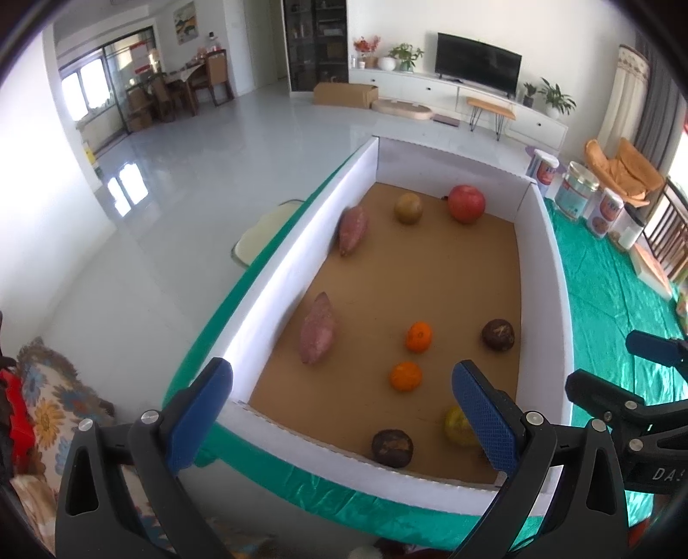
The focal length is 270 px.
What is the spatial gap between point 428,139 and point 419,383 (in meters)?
2.081

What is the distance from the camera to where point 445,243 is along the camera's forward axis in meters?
0.379

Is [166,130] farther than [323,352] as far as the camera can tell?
Yes

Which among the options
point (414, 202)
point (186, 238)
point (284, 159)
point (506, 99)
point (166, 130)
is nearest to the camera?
point (414, 202)

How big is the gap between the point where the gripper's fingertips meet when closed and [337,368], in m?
0.149

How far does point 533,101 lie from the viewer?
1.628 m

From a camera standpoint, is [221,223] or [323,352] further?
[221,223]

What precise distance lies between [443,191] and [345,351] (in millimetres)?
334

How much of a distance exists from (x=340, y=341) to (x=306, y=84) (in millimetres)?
3319

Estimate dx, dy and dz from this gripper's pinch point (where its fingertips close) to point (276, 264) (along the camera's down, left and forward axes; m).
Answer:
(-0.053, 0.058, 0.106)

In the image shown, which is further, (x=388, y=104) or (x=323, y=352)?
(x=388, y=104)

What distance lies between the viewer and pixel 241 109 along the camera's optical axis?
2513mm

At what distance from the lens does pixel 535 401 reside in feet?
0.645

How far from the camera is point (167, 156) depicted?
6.143 ft

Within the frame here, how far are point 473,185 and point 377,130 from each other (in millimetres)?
1828

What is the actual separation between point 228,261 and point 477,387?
113.6 centimetres

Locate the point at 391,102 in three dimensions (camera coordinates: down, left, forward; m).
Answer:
(-1.870, -0.521, 2.220)

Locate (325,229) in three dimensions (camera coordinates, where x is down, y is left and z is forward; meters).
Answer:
(-0.067, 0.019, 0.322)

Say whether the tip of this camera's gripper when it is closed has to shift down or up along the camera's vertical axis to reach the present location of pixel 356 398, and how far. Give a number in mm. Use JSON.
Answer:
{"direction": "down", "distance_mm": 80}

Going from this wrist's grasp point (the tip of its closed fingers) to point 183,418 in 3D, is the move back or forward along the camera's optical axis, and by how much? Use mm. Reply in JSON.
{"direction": "back", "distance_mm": 70}

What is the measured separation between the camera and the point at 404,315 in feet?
1.011

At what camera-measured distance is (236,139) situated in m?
1.889

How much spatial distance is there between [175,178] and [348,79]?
2.107 metres

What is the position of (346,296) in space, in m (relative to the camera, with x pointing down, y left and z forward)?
(0.015, -0.007, 0.325)

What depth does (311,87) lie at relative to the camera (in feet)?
8.244

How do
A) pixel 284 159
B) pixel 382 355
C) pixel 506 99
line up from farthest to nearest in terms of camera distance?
pixel 506 99
pixel 284 159
pixel 382 355

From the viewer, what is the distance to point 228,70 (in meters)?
2.622
